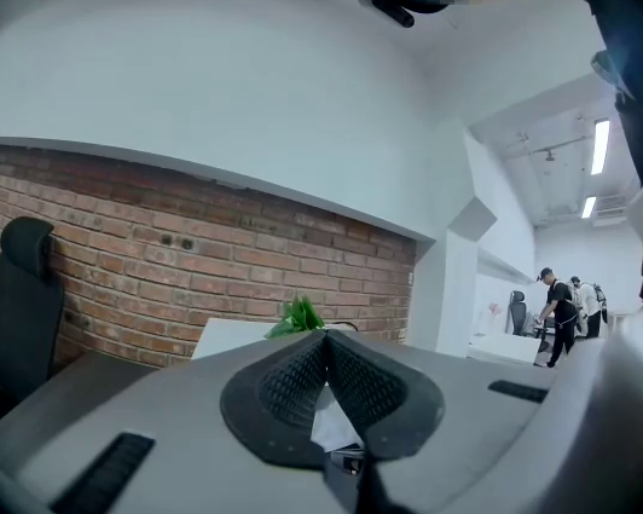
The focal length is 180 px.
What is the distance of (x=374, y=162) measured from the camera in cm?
66.3

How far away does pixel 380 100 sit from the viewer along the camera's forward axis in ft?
2.344

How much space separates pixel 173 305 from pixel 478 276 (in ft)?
6.804

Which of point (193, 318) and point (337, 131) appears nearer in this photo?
point (193, 318)

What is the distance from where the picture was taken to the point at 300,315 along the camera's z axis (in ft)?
1.182

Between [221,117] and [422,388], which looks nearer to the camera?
[422,388]

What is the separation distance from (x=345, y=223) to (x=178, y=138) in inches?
25.83

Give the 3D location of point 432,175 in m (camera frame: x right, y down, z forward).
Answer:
(0.611, -0.441, 0.851)

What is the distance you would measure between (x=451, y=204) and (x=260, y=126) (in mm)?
906

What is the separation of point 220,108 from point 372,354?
0.692 metres

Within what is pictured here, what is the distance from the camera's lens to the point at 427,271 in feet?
2.822

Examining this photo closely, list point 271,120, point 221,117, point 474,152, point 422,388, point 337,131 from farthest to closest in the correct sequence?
point 474,152 → point 337,131 → point 271,120 → point 221,117 → point 422,388

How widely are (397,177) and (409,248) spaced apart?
396 mm

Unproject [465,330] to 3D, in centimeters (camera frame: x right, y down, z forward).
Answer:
(81.9, 43.8, 84.8)

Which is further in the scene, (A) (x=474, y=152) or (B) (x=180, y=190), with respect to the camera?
(A) (x=474, y=152)

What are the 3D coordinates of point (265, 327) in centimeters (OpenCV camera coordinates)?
(-15.0, 18.9, 46.7)

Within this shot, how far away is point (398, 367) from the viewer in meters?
0.067

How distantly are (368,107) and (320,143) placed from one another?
0.386m

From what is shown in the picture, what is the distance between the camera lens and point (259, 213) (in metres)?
0.603

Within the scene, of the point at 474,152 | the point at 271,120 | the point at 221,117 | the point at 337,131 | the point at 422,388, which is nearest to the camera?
the point at 422,388

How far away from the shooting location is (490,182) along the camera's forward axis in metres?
0.807

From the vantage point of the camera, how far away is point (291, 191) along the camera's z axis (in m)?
0.539

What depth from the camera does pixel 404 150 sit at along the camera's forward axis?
0.758m
